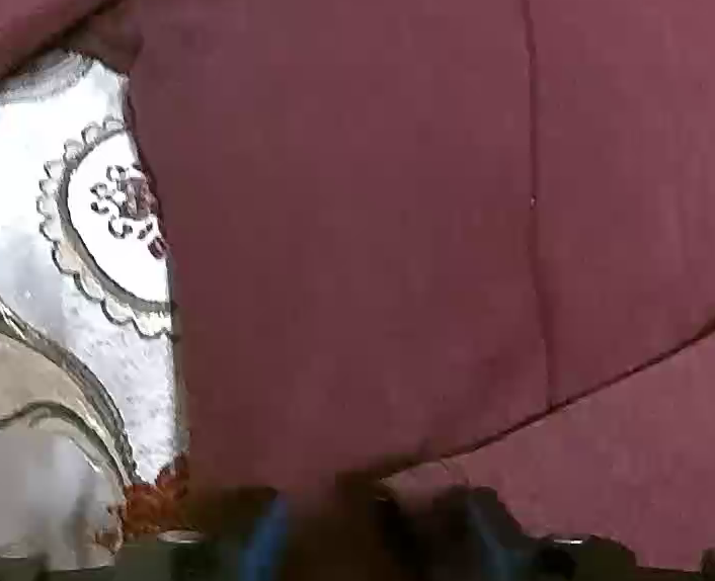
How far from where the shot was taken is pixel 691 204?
0.808 feet

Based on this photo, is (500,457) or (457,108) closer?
(500,457)

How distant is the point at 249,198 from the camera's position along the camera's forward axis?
0.659 feet

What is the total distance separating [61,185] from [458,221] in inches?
4.49

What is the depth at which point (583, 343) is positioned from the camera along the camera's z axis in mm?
209

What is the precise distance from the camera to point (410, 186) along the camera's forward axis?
0.216 meters

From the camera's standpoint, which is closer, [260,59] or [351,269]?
[351,269]

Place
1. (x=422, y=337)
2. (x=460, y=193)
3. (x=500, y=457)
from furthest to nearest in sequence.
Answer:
1. (x=460, y=193)
2. (x=422, y=337)
3. (x=500, y=457)

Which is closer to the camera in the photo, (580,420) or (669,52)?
(580,420)

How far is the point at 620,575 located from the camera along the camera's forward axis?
0.292 ft

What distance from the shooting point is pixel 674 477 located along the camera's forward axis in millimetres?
175

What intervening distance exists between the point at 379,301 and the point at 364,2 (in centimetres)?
10.6

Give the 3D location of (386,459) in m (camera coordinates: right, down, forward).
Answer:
(0.007, 0.040, 0.179)

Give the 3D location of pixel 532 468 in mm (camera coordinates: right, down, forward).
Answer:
(42, 42, 174)

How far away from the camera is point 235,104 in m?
0.213

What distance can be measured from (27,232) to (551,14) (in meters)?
0.191

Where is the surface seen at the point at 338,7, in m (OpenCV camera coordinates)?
(-0.006, -0.092, 0.235)

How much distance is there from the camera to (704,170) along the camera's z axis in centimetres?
25.3

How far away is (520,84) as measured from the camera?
24.5 centimetres

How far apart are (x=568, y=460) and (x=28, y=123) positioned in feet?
0.593

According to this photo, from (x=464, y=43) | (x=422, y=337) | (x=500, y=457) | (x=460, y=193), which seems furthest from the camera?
(x=464, y=43)

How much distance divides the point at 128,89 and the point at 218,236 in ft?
0.228

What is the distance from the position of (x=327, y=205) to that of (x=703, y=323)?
12.2 cm
